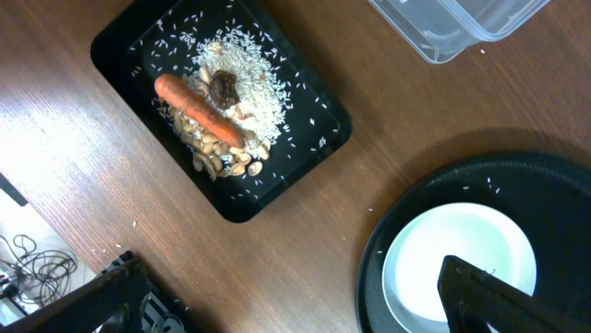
Operator: What's the left-right and up-down distance between where the gripper is pointing and the black tray at x=124, y=45?
Robot: That's 0.211 metres left and 0.045 metres up.
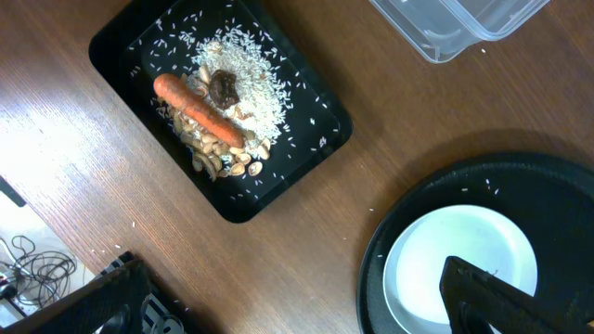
Operator: What's the left-right and up-down distance between where the gripper is pointing and the black tray at x=118, y=52?
Robot: That's 0.220 metres left and 0.038 metres up.
